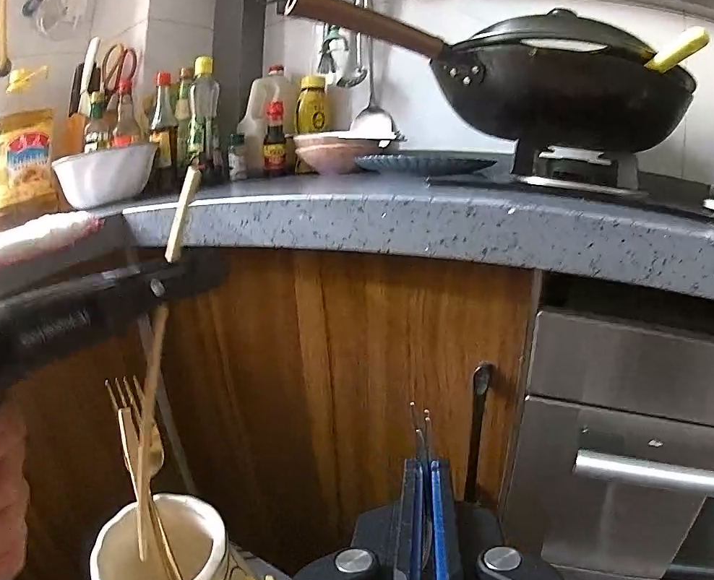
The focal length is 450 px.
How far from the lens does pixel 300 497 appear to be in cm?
52.1

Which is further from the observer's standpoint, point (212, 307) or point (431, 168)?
point (431, 168)

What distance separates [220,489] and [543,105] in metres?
0.672

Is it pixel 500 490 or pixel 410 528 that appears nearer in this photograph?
pixel 410 528

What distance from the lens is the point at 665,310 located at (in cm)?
30.3

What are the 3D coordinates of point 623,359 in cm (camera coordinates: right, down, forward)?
(20.8, 4.9, 30.2)

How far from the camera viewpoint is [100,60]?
759 millimetres

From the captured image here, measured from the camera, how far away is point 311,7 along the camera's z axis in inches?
13.91

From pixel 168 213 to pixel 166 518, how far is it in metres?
0.314

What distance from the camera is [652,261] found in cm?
25.0

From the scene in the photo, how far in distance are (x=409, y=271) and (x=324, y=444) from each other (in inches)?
8.88

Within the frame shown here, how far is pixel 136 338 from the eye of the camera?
0.547 meters

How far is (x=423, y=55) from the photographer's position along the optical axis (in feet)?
1.422

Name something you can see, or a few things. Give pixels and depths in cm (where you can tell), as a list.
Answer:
- grey countertop [501, 218]: 29.4 cm
- fork [421, 427]
- chopstick [155, 362]
- dark utensil handle [479, 427]: 35.7 cm
- cup [153, 566]: 20.6 cm

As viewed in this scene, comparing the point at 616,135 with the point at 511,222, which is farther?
the point at 616,135

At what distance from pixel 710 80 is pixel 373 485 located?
0.919 metres

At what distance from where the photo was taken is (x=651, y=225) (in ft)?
0.812

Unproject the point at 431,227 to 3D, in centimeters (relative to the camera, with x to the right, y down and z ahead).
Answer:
(5.2, -4.6, 31.8)
